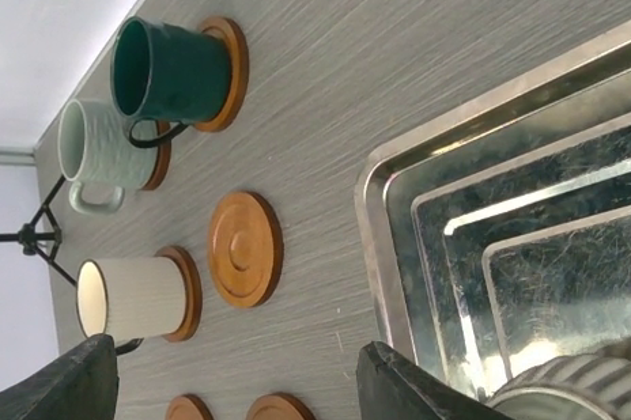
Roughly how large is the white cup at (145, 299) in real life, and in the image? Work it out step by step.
True size ~ 12.1 cm
Edge pixels: (76, 301), (186, 298)
Apparent size = sqrt((186 - 76)**2 + (301 - 298)**2) = 110 px
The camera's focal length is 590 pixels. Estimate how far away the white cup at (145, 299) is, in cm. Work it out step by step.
Distance from the camera = focal length * true size / apparent size = 590 * 12.1 / 110 = 64.9 cm
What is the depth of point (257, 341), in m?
0.55
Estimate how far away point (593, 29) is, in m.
0.30
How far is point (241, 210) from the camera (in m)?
0.55
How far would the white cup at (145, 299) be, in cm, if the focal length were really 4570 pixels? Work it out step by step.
Distance from the camera = focal length * true size / apparent size = 4570 * 12.1 / 110 = 502.7 cm
